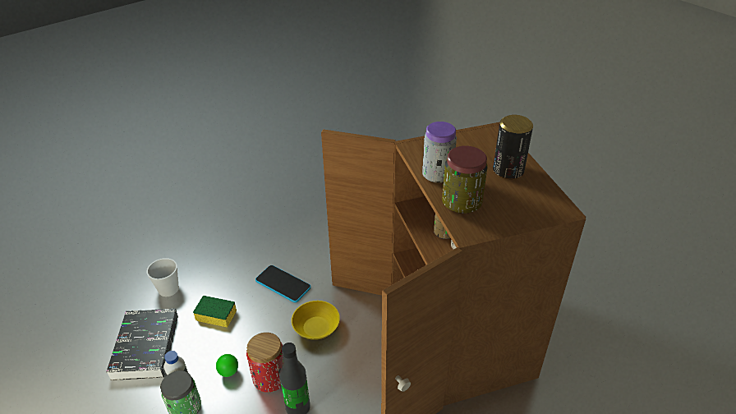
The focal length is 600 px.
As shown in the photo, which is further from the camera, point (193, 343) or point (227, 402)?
point (193, 343)

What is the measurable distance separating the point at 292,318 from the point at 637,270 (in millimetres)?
1025

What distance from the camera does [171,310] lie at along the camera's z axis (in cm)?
163.7

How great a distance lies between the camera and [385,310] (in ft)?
3.424

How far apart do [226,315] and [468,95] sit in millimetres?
1482

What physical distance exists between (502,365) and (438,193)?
47.6cm

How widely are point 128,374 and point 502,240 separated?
1.002 meters

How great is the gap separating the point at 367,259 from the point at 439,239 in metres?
0.317

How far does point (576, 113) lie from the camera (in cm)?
245.5

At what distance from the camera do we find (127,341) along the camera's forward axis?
155.8cm

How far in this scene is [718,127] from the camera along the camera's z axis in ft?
7.754

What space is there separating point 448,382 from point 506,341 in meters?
0.166

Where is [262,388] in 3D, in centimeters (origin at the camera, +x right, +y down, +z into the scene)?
(-25.8, 44.3, 146.1)

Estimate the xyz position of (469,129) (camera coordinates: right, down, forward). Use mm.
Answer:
(238, -182, 1402)

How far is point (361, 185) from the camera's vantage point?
4.825 ft

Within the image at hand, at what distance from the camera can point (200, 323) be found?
5.396 feet

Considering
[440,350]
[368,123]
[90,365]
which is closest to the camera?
[440,350]

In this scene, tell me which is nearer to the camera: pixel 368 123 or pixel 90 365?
pixel 90 365

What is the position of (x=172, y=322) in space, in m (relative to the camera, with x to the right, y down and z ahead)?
(-0.526, 0.311, 1.610)

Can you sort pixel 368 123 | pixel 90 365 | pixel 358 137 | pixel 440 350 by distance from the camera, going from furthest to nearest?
pixel 368 123, pixel 90 365, pixel 358 137, pixel 440 350

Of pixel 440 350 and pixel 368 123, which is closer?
pixel 440 350

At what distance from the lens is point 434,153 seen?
1195mm

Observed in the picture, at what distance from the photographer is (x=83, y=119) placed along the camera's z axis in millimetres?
2464
